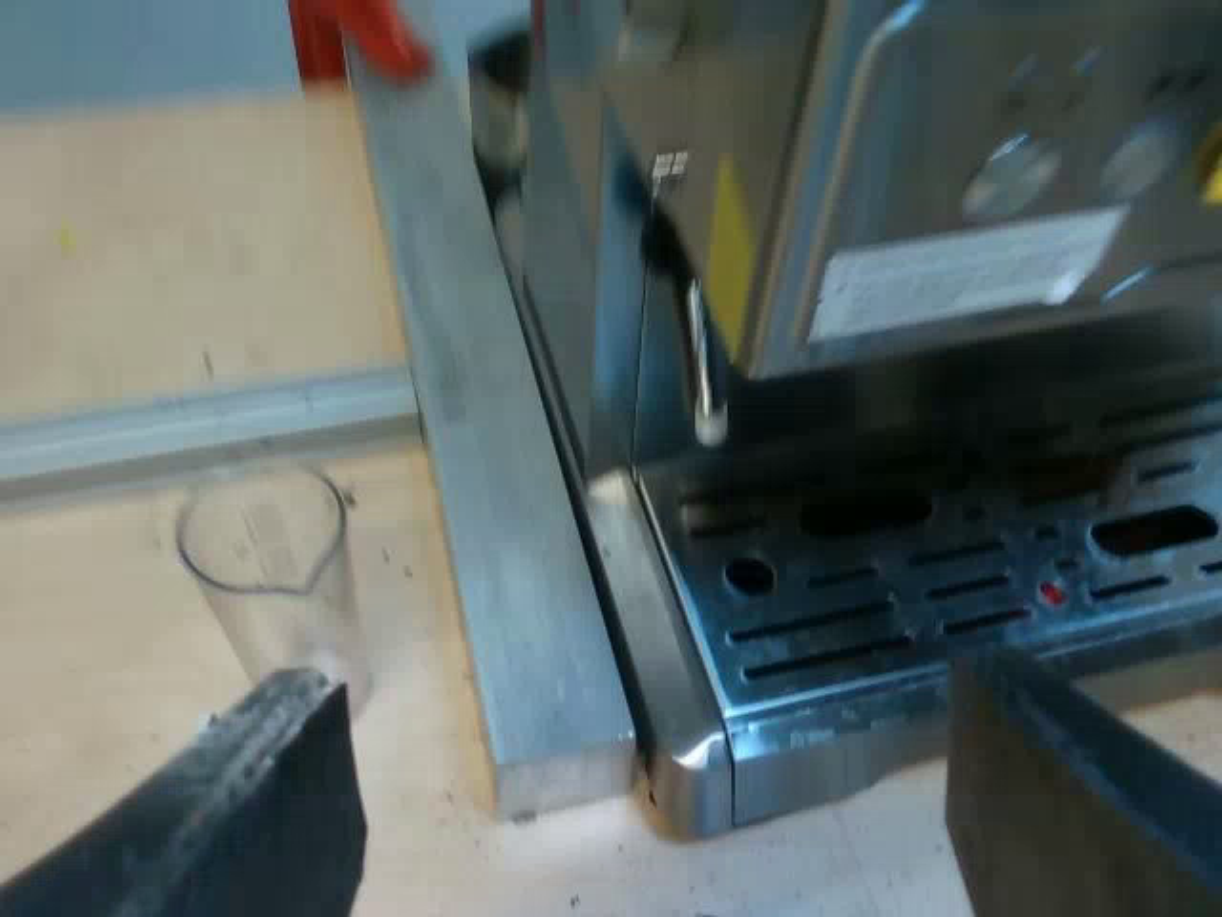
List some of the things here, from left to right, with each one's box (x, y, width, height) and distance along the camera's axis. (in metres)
- metal bar: [0, 367, 418, 135], 0.506 m
- clear drinking glass: [178, 468, 192, 248], 0.421 m
- metal bar: [349, 46, 287, 772], 0.408 m
- silver espresso machine: [517, 0, 705, 835], 0.275 m
- metal bar: [685, 279, 42, 170], 0.447 m
- red object: [1039, 581, 28, 27], 0.448 m

